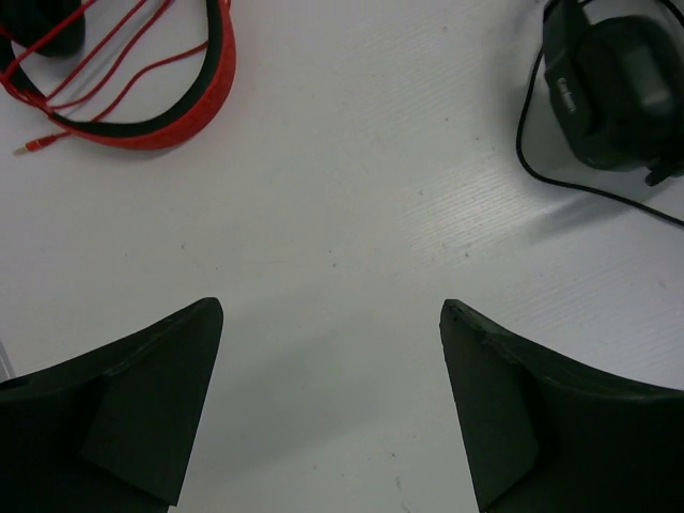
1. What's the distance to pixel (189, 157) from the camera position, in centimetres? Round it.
That's 34 cm.
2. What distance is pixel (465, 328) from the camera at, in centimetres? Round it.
It's about 12 cm away.
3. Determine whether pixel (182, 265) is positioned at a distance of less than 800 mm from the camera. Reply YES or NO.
YES.
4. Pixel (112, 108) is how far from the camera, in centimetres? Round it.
The camera is 34 cm from pixel (112, 108).
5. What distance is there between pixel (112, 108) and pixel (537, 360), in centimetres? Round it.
My estimate is 37 cm.
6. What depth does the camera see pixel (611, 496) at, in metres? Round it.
0.06 m or so.
